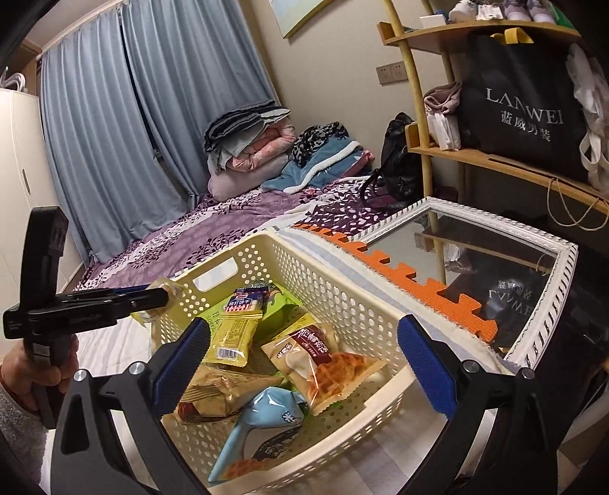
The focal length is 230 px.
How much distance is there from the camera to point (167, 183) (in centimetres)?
133.1

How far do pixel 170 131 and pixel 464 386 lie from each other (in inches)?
70.39

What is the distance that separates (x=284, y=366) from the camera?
19.5 cm

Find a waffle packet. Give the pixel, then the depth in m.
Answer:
[324,362], 0.172 m

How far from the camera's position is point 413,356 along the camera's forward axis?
9.0 centimetres

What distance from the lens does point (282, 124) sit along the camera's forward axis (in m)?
1.28

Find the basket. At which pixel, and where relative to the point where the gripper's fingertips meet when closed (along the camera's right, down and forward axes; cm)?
(343, 289), offset (3.2, -0.3, 6.6)

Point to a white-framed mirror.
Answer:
[548, 297]

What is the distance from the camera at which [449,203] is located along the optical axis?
473 mm

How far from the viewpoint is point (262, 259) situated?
1.149ft

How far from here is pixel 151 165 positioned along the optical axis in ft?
4.11

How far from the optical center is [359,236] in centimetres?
48.1

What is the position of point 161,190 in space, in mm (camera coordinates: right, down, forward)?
(-983, -413, 1361)

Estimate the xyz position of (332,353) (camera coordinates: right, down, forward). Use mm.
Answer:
(23, 84, 178)

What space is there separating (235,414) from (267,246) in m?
0.24

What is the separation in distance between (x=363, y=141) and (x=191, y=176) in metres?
1.17

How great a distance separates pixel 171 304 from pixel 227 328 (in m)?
0.06

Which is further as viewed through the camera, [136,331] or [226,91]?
[226,91]

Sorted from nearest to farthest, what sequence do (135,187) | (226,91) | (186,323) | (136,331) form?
(186,323)
(136,331)
(135,187)
(226,91)

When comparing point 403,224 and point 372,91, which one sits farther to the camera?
point 372,91
